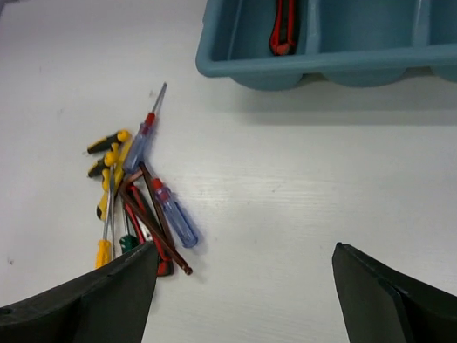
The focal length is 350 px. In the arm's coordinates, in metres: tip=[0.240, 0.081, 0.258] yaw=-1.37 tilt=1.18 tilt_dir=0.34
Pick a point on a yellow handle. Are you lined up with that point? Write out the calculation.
Yellow handle: pixel (103, 252)
Where the gripper would land if lowered straight down: (321, 285)
Gap right in the picture: about -0.292 m
Gap up in the picture: about 0.048 m
Picture right, in the arm's axes = (cos(yaw), sin(yaw)) = (cos(-1.37), sin(-1.37)) = (0.199, -0.980)
Picture up, in the arm's axes = (-sin(yaw), cos(yaw)) = (0.980, 0.199)
Move = gap right * picture right + gap up * picture up = -0.292 * (0.199, -0.980) + 0.048 * (0.980, 0.199) = (-0.011, 0.296) m
Goal = tip + move = (0.240, 0.081) + (-0.011, 0.296) = (0.229, 0.377) m
Length of the move = sqrt((-0.011)^2 + 0.296^2) = 0.296 m
Lined up (within 0.02 m)? 0.296 >= 0.02, so no
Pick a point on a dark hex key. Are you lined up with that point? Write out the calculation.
Dark hex key: pixel (155, 229)
Where the gripper would land if lowered straight down: (321, 285)
Gap right in the picture: about -0.208 m
Gap up in the picture: about 0.074 m
Picture right, in the arm's axes = (cos(yaw), sin(yaw)) = (cos(-1.37), sin(-1.37)) = (0.199, -0.980)
Picture up, in the arm's axes = (-sin(yaw), cos(yaw)) = (0.980, 0.199)
Move = gap right * picture right + gap up * picture up = -0.208 * (0.199, -0.980) + 0.074 * (0.980, 0.199) = (0.031, 0.219) m
Goal = tip + move = (0.240, 0.081) + (0.031, 0.219) = (0.271, 0.300) m
Length of the move = sqrt(0.031^2 + 0.219^2) = 0.221 m
Lined up (within 0.02 m)? 0.221 >= 0.02, so no
